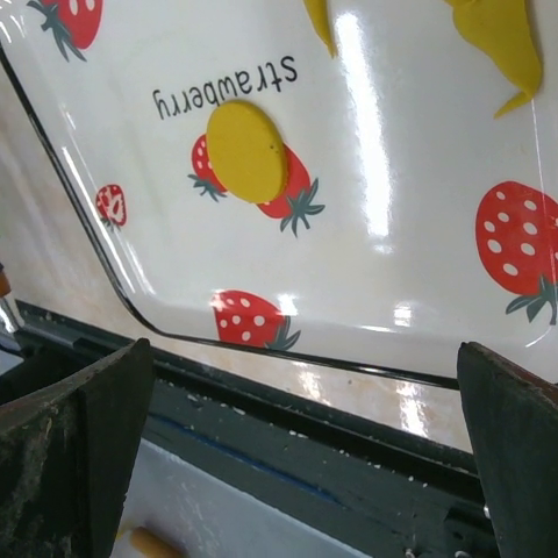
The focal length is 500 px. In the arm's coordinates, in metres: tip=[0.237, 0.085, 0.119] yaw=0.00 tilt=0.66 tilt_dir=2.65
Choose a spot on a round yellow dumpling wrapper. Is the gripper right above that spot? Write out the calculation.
Round yellow dumpling wrapper: at (244, 144)
Spot straight below the gripper: (444, 222)
Error right in the image ≈ -0.110 m
Error up in the image ≈ 0.016 m
Image right, in the arm's axes = (cos(yaw), sin(yaw)) = (cos(0.00), sin(0.00)) = (1.000, 0.000)
Image up, in the arm's axes = (-sin(yaw), cos(yaw)) = (0.000, 1.000)
Move = error right · image right + error up · image up = -0.110 · (1.000, 0.000) + 0.016 · (0.000, 1.000) = (-0.110, 0.016) m
New position = tip + move = (0.237, 0.085) + (-0.110, 0.016) = (0.127, 0.101) m
Distance to move = √((-0.110)² + 0.016²) = 0.111 m
Lined up (within 0.02 m)? 0.111 ≥ 0.02, so no
